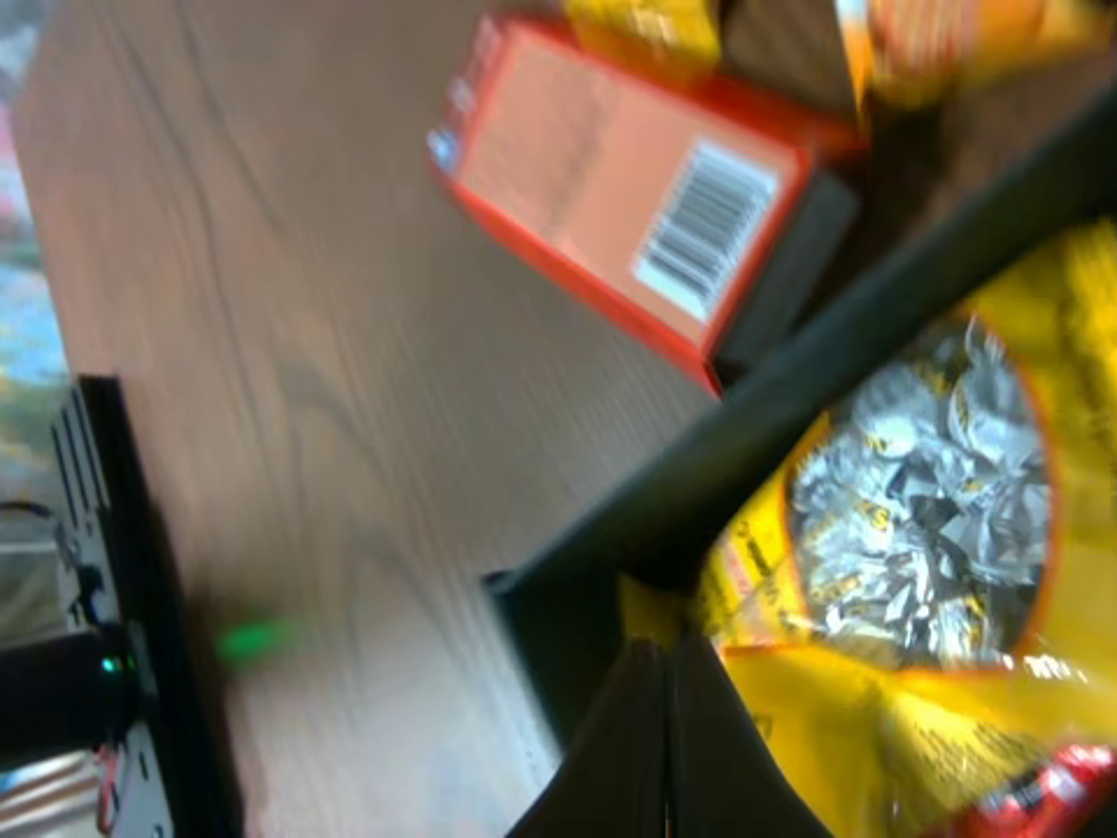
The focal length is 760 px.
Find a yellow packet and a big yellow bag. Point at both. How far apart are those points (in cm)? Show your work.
Yellow packet: at (925, 45), depth ≈ 18.8 cm
Big yellow bag: at (992, 590), depth ≈ 13.6 cm
Gap across the image ≈ 12.4 cm
Depth gap = 18.8 − 13.6 = 5.2 cm
Distance = √(gap across the image² + depth gap²) = √(12.4² + 5.2²) = 13.4 cm
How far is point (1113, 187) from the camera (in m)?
0.145
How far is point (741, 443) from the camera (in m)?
0.171
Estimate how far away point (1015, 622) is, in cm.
13.1
